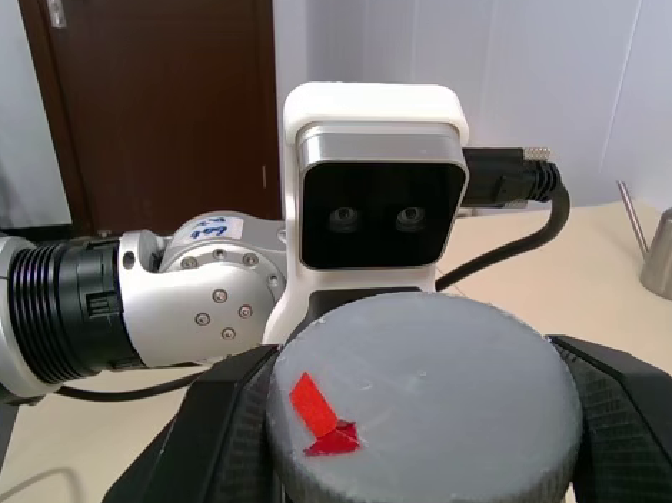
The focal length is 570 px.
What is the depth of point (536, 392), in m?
0.08
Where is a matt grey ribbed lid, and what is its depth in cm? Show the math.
Position in the image: (461, 403)
Edge pixels: (269, 401), (576, 448)
Span in pixels = sqrt((576 - 269)^2 + (448 - 401)^2) = 311 px
Actual span ≈ 4.4 cm
Depth = focal length * actual span / span in pixels = 570 * 4.4 / 311 = 8.1 cm
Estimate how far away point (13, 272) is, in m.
0.21
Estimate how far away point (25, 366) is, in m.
0.21
